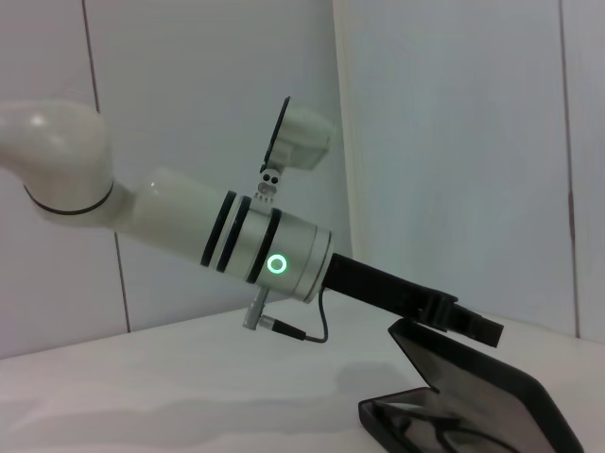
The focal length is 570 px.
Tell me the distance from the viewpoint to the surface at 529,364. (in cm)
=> Depth: 59 centimeters.
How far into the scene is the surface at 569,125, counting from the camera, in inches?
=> Looks like 23 inches.
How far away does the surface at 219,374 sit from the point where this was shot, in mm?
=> Looks like 631 millimeters.
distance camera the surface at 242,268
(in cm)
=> About 38 centimeters from the camera.
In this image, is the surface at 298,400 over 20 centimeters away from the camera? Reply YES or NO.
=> YES
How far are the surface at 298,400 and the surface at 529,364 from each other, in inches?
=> roughly 10 inches
